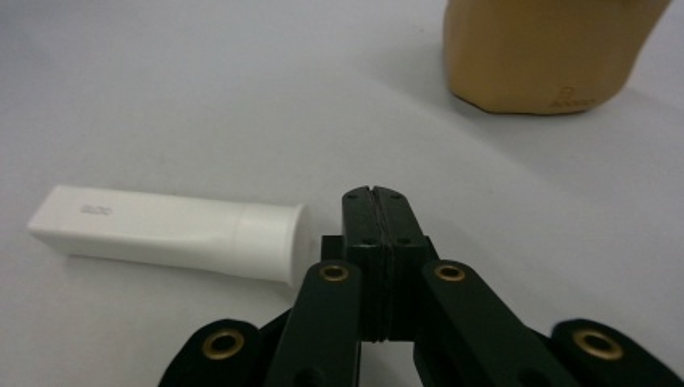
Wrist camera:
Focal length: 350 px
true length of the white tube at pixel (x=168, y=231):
9 cm
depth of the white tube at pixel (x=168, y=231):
11 cm
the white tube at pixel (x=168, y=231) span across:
2 cm
